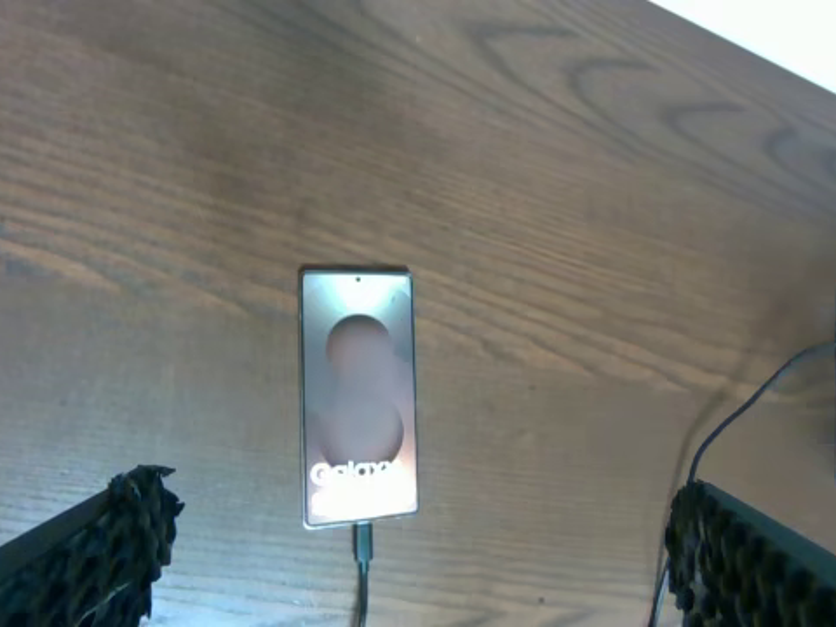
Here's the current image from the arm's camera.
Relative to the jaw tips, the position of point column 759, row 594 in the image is lower.
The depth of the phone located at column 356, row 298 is 37.6 cm.
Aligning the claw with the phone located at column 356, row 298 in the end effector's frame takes 4.3 cm left and 8.4 cm down.
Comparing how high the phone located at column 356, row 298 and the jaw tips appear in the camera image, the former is higher.
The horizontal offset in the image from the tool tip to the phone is 4.3 cm left.
